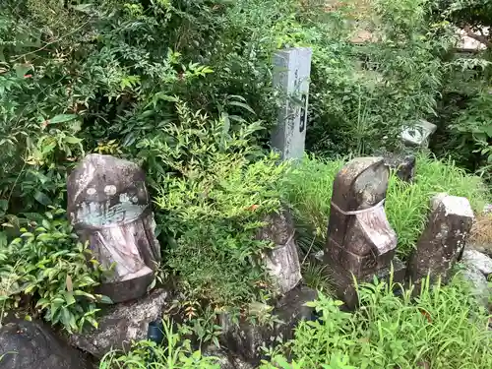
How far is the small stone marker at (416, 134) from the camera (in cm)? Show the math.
Opposite edges: (400, 130), (435, 130)
Physical size across the view: about 31.5 cm
Size in the image = 435 - 400 = 35 px
Focal length: about 490 px
Distance from the camera = focal length * physical size / size in the image = 490 * 31.5 / 35 = 441.0 cm
